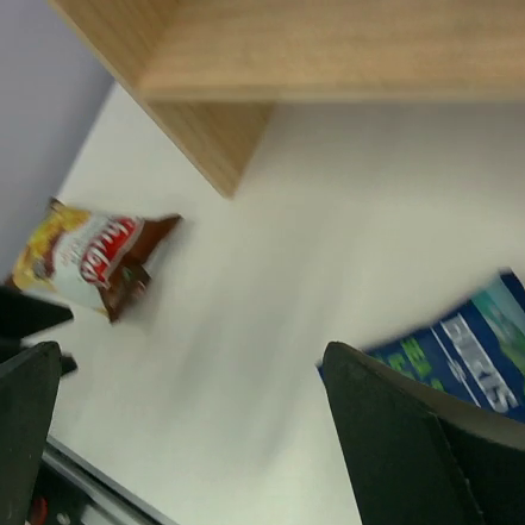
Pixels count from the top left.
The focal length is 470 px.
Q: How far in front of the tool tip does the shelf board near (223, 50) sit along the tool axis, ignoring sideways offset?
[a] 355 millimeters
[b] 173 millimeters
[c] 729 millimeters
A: [a] 355 millimeters
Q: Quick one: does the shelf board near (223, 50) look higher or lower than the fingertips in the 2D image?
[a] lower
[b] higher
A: [b] higher
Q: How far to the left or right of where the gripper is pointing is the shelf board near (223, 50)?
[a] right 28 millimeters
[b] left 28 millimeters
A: [a] right 28 millimeters
